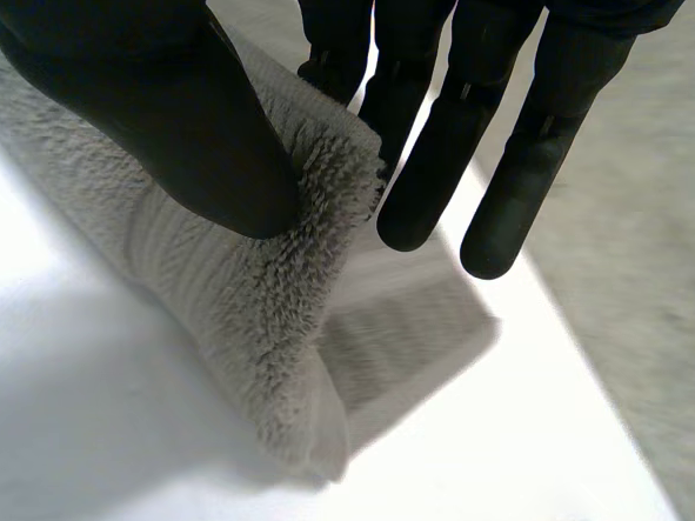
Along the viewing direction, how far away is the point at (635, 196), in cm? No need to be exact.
around 54 centimeters
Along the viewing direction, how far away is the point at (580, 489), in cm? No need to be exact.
around 38 centimeters
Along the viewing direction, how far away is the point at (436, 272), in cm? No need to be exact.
around 39 centimeters
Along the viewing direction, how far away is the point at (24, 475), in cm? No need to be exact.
around 13 centimeters
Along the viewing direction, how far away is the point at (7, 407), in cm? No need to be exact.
around 14 centimeters
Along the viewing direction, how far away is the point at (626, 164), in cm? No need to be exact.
around 55 centimeters
